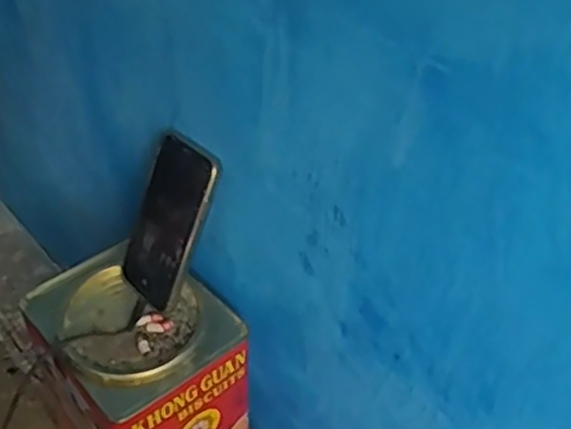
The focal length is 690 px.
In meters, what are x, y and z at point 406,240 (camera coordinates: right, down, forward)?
(0.074, 0.016, 0.423)

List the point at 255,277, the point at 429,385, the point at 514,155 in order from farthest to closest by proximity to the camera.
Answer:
the point at 255,277 > the point at 429,385 > the point at 514,155

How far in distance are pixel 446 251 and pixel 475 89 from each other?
10.5 centimetres

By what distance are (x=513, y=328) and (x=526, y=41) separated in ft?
0.535

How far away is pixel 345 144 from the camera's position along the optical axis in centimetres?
42.3

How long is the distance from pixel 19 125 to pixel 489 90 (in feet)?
2.661

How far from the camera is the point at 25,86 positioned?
885 millimetres

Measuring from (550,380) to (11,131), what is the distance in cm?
86.8

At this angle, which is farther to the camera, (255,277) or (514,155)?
(255,277)

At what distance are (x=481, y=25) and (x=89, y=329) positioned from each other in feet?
1.444

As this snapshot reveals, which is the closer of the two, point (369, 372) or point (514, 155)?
point (514, 155)

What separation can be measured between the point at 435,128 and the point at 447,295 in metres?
0.111

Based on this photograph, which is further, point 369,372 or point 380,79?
point 369,372

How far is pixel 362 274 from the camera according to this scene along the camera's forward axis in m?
0.473

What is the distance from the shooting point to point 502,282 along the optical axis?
1.233ft

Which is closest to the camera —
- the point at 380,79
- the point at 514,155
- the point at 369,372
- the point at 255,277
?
the point at 514,155

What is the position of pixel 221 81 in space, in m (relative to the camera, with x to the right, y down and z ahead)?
(-0.047, -0.098, 0.509)

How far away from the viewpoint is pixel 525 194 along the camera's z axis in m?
0.342

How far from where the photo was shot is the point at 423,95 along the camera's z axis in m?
0.362

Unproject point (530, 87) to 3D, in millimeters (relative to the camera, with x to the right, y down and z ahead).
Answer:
(111, -57, 316)

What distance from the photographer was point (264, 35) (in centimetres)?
43.5

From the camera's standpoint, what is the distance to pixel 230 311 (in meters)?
0.619

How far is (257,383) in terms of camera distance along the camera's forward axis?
0.698m
